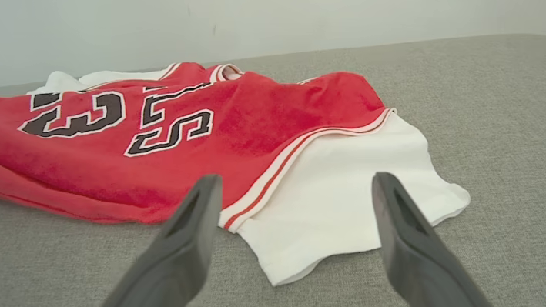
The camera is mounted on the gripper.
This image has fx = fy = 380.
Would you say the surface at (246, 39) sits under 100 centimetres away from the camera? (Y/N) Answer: Y
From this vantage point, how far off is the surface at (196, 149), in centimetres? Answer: 30 centimetres from the camera.
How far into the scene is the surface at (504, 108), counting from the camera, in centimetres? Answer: About 31 centimetres from the camera.
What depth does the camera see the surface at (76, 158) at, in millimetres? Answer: Its depth is about 286 millimetres.
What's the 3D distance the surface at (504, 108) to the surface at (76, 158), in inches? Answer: 14 inches or so.
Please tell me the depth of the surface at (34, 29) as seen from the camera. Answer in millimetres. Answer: 673 millimetres.
